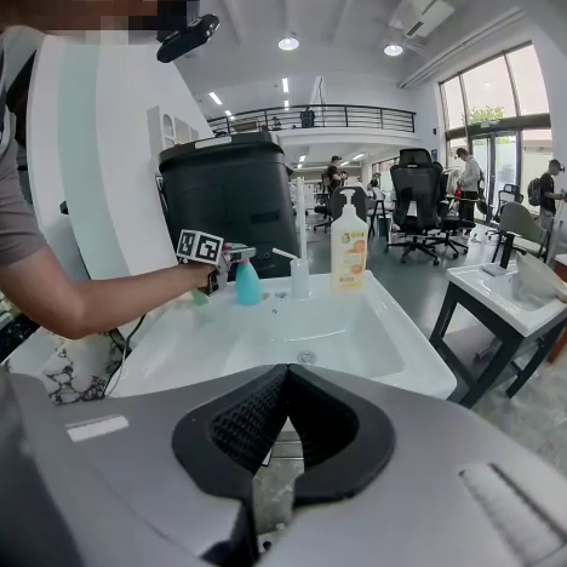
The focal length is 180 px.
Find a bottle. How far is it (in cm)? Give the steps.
Position in the image: (350, 232)
Edge pixels: (349, 189), (349, 290)
Apparent span = 290 - 189 = 101 px
Real span ≈ 29.6 cm
Depth = focal length · real span / apparent span = 180 · 29.6 / 101 = 52.8 cm
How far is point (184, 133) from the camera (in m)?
1.77
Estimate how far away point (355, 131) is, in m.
5.00
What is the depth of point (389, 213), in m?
2.90
